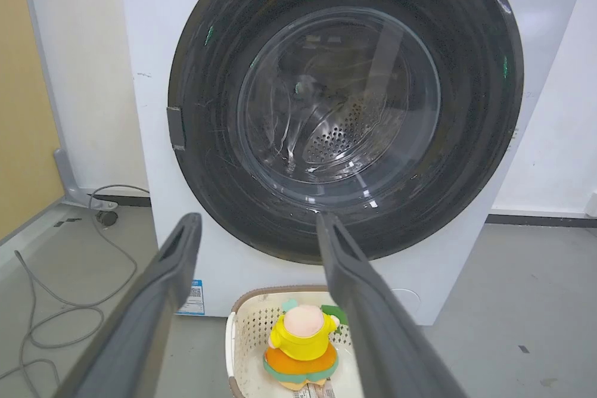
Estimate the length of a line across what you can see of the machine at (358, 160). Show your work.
True span ~ 58.8 cm
Endpoints: (145, 160), (510, 160)
Span in the image = 510 - 145 = 365 px
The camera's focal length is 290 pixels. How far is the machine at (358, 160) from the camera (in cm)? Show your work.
Distance = focal length * true span / span in the image = 290 * 58.8 / 365 = 46.7 cm
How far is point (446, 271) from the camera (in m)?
0.572
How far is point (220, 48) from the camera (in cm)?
37.9
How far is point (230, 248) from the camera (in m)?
0.554
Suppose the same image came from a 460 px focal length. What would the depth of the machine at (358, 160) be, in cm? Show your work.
Distance = focal length * true span / span in the image = 460 * 58.8 / 365 = 74.1 cm
